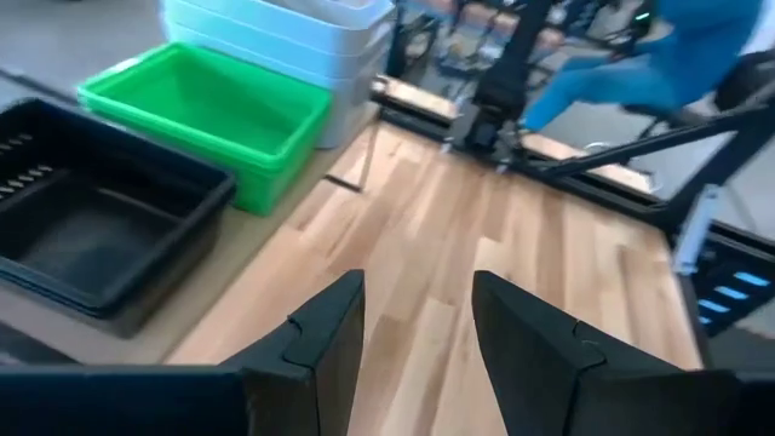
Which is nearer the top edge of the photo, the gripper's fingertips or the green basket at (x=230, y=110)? The green basket at (x=230, y=110) is closer to the top edge than the gripper's fingertips.
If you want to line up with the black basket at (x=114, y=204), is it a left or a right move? Left for the black basket at (x=114, y=204).
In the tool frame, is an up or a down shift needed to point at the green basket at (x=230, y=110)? Move the gripper up.
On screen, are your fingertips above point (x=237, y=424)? Yes.
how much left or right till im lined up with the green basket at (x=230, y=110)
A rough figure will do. 7 in left.
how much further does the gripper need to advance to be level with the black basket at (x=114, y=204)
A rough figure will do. That'd be 7 in.
